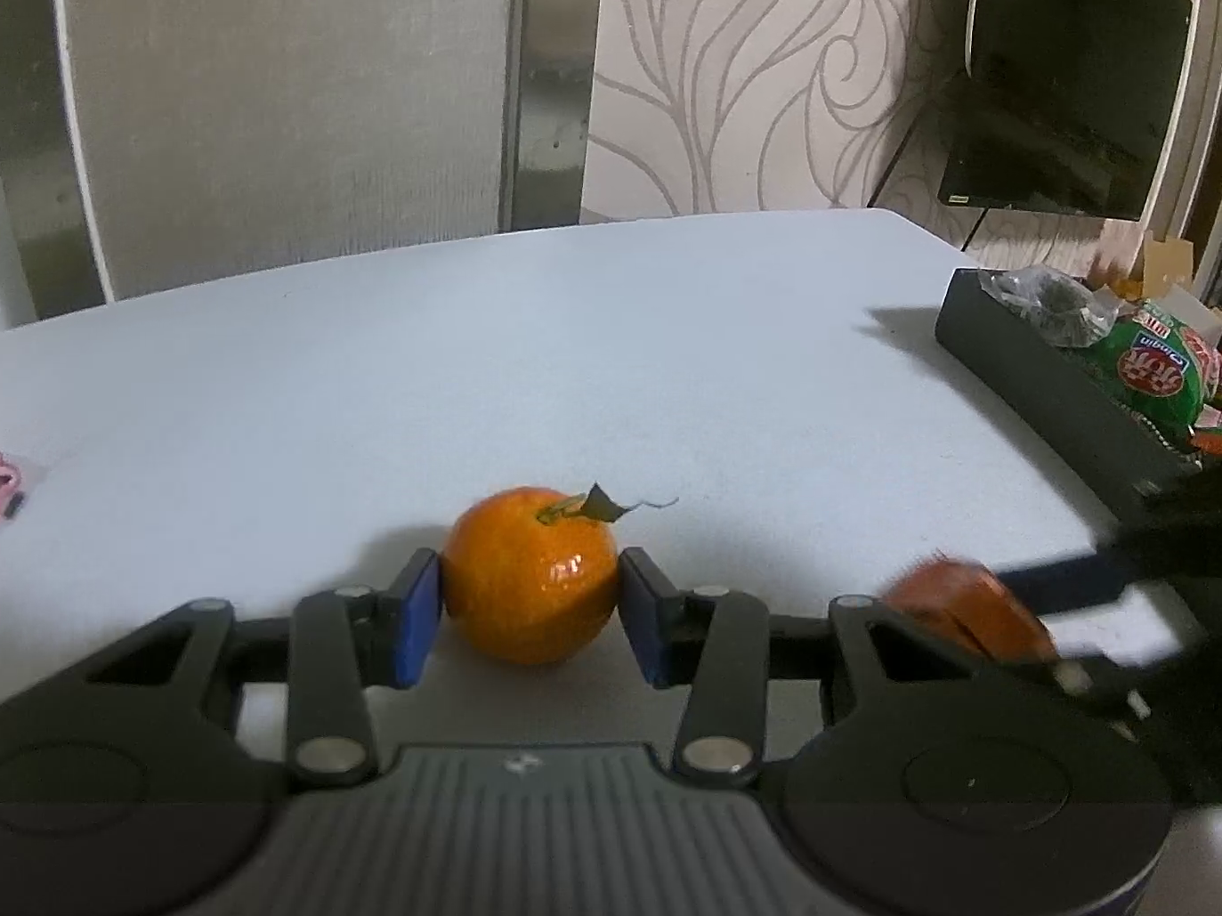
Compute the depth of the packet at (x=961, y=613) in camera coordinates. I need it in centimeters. 13.8 centimeters
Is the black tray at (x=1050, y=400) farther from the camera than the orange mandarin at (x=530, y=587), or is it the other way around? the black tray
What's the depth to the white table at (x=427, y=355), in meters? 0.273 meters
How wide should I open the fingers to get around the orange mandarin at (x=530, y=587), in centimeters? 3.8 centimeters
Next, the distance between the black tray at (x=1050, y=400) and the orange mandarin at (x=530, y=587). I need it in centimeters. 28.1 centimeters
